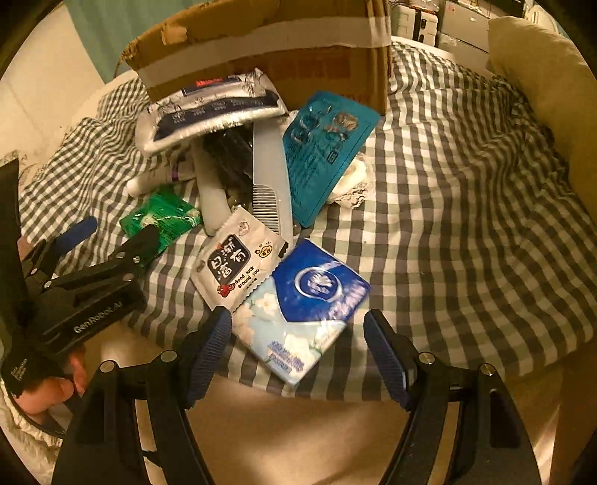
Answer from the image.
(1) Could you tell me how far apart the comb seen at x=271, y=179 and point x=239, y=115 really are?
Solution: 0.051 meters.
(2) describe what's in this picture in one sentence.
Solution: a pile of small packets and a comb sits on a dark and white checked cloth in front of a cardboard box, with black gripper parts at the edges of the view.
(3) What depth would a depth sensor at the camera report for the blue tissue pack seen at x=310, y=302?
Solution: 0.114 meters.
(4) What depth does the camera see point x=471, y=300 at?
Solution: 0.116 meters.
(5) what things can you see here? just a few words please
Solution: cardboard box, comb, assorted packets, tissue pack, checked cloth, black grippers
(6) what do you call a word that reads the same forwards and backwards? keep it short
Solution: a palindrome
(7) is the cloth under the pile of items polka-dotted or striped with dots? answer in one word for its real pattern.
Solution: checked
